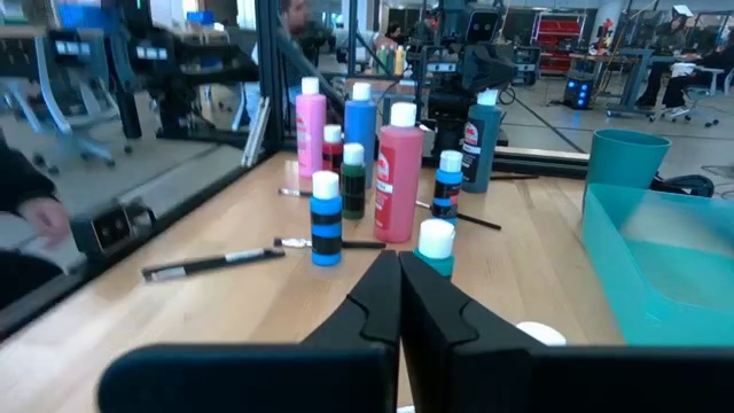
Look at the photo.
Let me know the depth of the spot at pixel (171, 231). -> 46.9 cm
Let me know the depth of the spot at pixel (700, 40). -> 426.1 cm
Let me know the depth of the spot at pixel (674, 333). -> 27.1 cm
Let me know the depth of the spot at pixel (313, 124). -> 61.0 cm
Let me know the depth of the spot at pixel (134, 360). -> 3.4 cm
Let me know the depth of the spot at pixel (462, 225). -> 51.0 cm
